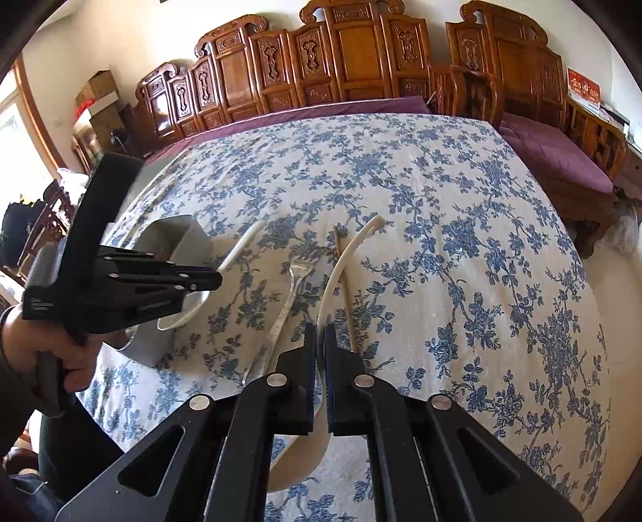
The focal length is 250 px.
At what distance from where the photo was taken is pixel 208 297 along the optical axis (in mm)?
281

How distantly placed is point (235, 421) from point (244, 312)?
0.677ft

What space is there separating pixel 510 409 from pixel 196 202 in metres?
0.561

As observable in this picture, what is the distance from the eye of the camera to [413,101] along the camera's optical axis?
86.4 cm

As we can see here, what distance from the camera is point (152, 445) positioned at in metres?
0.043

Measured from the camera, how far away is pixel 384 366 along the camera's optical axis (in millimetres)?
194

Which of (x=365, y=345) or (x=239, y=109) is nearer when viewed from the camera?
(x=365, y=345)

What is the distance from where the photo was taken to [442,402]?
0.212ft

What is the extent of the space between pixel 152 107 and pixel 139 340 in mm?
1982

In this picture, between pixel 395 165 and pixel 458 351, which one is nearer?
pixel 458 351

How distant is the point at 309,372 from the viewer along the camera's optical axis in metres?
0.088

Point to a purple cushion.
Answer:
[554, 157]

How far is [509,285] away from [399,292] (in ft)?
0.417

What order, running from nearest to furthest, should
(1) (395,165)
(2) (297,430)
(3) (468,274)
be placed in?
(2) (297,430) < (3) (468,274) < (1) (395,165)

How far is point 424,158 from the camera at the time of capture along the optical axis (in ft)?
1.223

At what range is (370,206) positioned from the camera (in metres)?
0.319

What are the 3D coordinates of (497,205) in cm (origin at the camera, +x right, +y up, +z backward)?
(25.3, 9.3, -27.5)

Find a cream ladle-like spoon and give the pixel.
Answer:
(341, 257)

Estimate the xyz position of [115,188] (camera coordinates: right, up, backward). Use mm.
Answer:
(-113, 46, -96)
